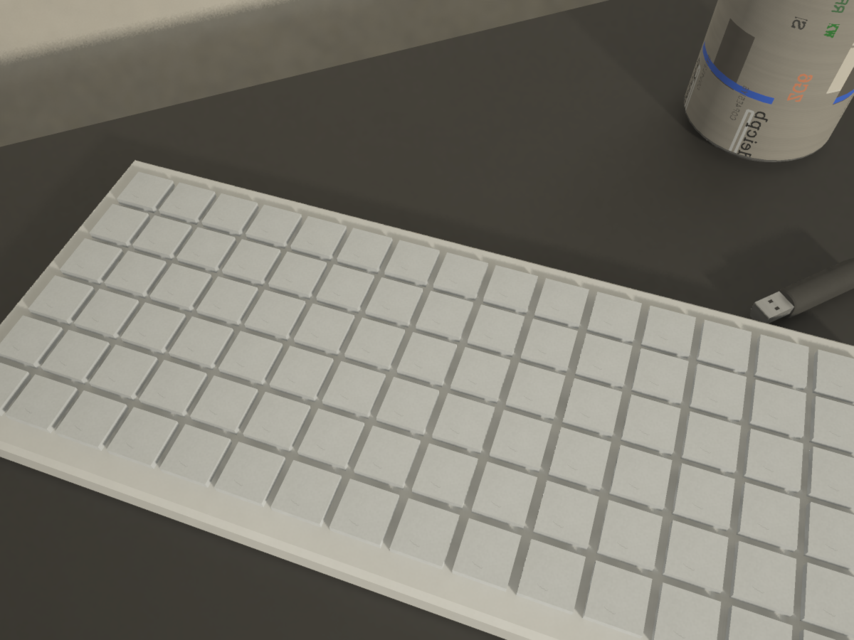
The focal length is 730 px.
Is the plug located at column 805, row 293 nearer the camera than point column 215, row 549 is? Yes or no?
No
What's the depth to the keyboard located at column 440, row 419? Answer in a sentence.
The distance between the lens and the keyboard located at column 440, row 419 is 23.5 centimetres.
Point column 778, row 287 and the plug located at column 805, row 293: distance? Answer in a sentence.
Taking depth into account, point column 778, row 287 and the plug located at column 805, row 293 are 1.7 centimetres apart.
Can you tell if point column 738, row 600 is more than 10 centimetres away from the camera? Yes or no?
Yes
